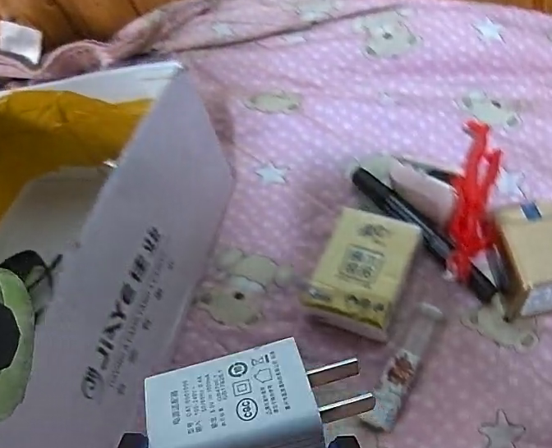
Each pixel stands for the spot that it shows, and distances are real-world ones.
**how far is it the spot at x=530, y=32 to the spot at x=170, y=390**
~42.1 centimetres

**how far is it the spot at x=158, y=363 to the spot at x=68, y=402**
Just about 8.5 centimetres.

**Camera distance of the spot at x=19, y=107?**
36.7 centimetres or so.

**is the spot at x=530, y=32 nearer to camera compared to the spot at x=158, y=363
Return a boolean.**
False

**Does the spot at x=501, y=25 lie beyond 80 centimetres of the camera? Return a boolean.**
False

**Is the spot at x=260, y=50 nearer to the camera than the spot at x=170, y=390, or the other way round?**
The spot at x=170, y=390 is closest.

**camera to the spot at x=68, y=402 distance pls**
21.9 centimetres.

